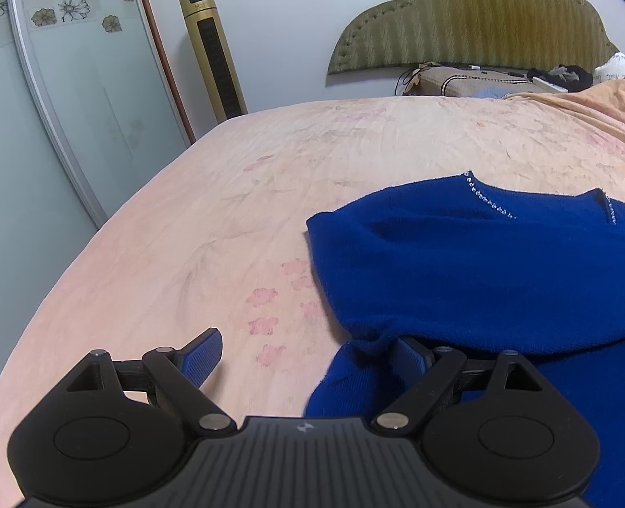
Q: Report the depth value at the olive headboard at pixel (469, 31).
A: 97.9 cm
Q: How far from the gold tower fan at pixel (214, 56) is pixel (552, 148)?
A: 112.0 cm
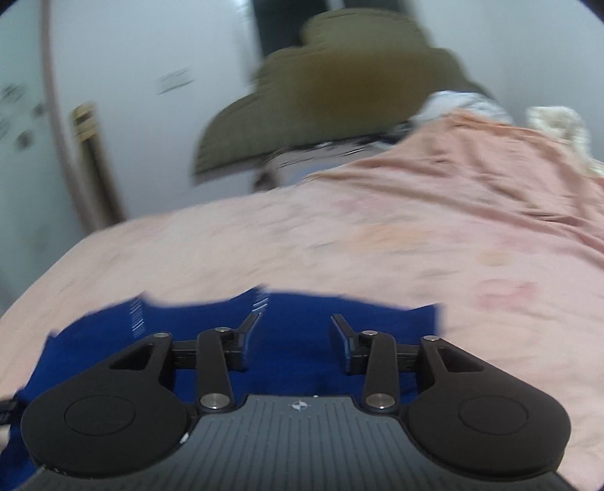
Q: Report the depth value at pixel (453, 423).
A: 4.5 cm
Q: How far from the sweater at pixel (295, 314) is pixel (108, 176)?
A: 126.5 cm
